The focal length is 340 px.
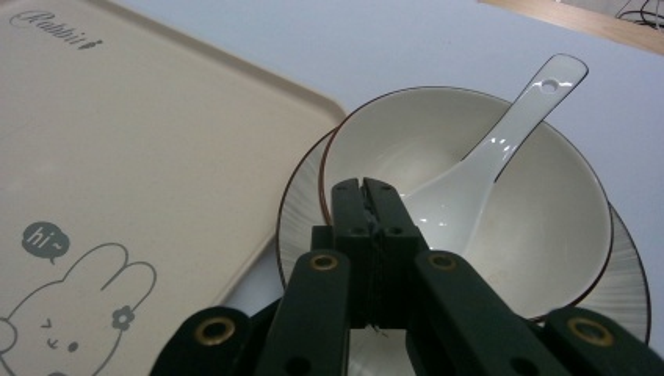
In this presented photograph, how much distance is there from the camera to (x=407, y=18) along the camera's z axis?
0.339m

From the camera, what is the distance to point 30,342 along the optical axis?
167mm

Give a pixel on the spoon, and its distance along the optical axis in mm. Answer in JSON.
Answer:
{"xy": [501, 148], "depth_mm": 163}

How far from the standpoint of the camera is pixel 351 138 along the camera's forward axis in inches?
6.35

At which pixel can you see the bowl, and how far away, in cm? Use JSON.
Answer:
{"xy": [548, 180], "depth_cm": 15.8}

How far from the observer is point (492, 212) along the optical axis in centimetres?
17.5

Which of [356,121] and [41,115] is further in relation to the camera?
[41,115]

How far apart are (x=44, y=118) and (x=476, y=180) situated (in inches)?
11.74

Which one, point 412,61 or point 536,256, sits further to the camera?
point 412,61

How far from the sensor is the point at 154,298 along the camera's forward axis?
18.0 cm

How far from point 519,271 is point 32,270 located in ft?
0.838

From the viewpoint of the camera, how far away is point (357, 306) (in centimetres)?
8.2

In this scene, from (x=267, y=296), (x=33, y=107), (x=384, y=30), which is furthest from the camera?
(x=384, y=30)

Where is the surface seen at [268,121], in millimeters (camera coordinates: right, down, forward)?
(-46, -49, 252)

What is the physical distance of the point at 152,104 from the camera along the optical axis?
0.852 feet

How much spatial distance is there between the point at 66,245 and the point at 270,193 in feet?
0.393

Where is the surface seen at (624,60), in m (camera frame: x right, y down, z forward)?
(0.266, -0.116, 0.307)

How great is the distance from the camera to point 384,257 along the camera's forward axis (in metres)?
0.080
